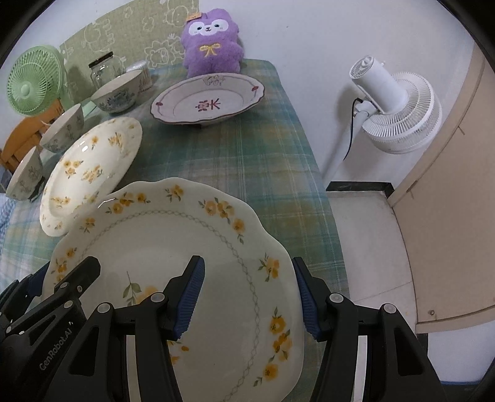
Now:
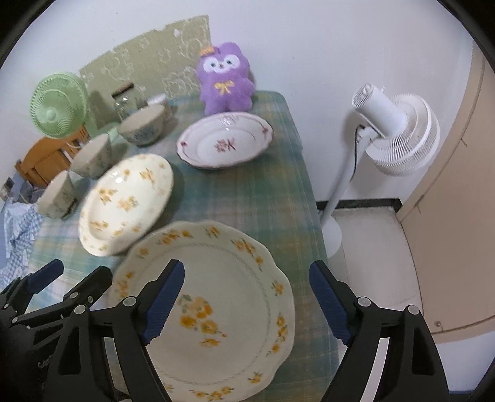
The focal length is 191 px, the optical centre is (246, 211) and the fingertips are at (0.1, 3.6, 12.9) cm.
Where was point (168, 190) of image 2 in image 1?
[134, 150]
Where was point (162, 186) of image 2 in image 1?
[128, 147]
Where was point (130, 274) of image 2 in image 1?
[71, 252]
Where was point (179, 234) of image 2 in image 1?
[133, 198]
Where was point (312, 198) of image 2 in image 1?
[314, 161]
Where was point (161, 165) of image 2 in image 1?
[131, 126]
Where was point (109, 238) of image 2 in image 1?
[68, 215]
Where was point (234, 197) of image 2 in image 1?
[216, 157]
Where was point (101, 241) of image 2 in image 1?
[59, 219]
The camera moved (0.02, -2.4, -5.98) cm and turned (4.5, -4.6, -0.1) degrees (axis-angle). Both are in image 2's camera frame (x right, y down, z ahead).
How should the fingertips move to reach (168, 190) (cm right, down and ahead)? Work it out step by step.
Match in image 1: (134, 150)
Lens distortion: too large to triangulate
Estimated depth ≈ 25.3 cm
Right of the camera ≈ -11.0 cm
Down from the camera ≈ -3.0 cm
Offset = (right, down, depth) - fingertips = (-11.0, -3.0, 25.3) - (0.1, 3.6, 12.9) = (-11.1, -6.6, 12.4) cm
Between the fingers? no
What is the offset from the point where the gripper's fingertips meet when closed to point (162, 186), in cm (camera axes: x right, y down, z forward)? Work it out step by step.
Match in image 1: (128, 147)
Lens distortion: too large to triangulate
Estimated depth ≈ 25.9 cm
Right of the camera ≈ -12.2 cm
Down from the camera ≈ -3.7 cm
Offset = (right, down, depth) - fingertips = (-12.2, -3.7, 25.9) - (0.1, 3.6, 12.9) = (-12.3, -7.3, 13.0) cm
Between the fingers? no
